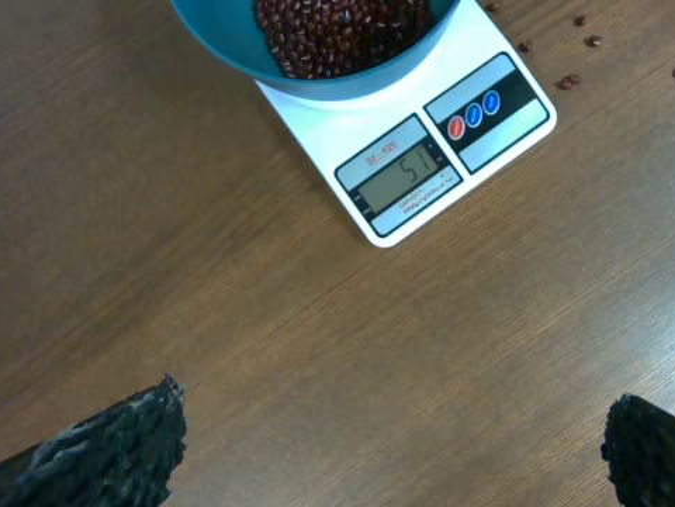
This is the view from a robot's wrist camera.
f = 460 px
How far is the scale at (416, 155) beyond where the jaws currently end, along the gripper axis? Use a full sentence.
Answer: Along the gripper's pointing direction, the scale at (416, 155) lies ahead of the fingertips by 23.1 cm.
